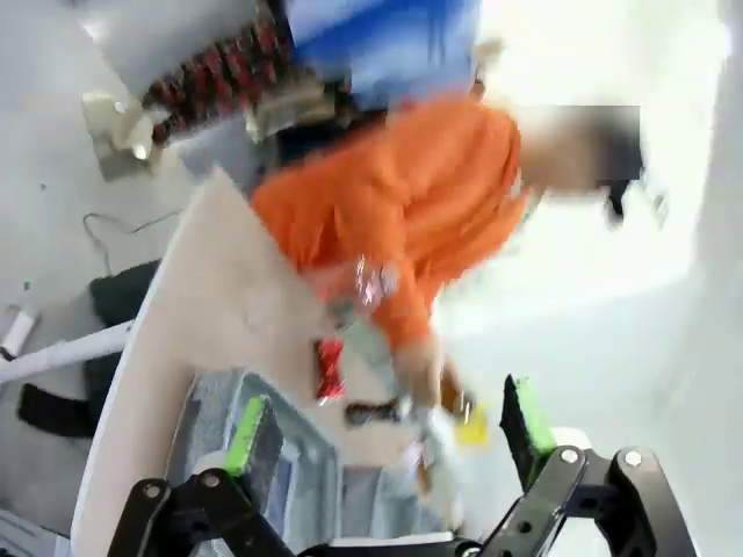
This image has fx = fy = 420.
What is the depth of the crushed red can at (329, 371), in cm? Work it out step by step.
Real span ≈ 12.0 cm
Edges: (329, 338), (330, 400)
Span in pixels = √((330 − 329)² + (400 − 338)²) = 62 px
Depth = focal length × real span ÷ span in pixels = 420 × 12.0 ÷ 62 = 81.3 cm
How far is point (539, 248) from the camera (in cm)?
232.3
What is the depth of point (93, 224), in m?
1.167
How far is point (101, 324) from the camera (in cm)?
112.7
